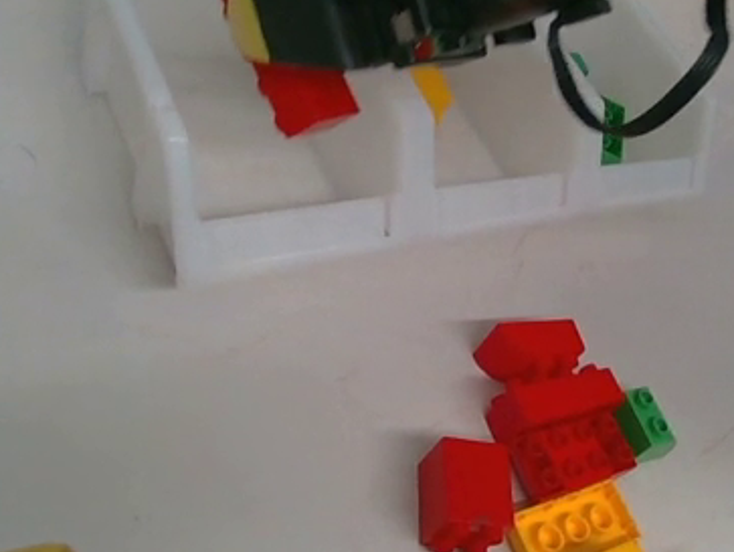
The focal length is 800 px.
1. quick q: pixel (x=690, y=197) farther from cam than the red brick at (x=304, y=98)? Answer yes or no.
Yes.
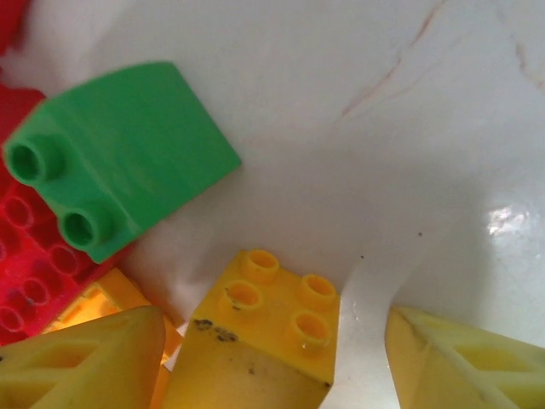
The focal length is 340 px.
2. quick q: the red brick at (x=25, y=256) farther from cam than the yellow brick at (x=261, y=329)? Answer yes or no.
Yes.
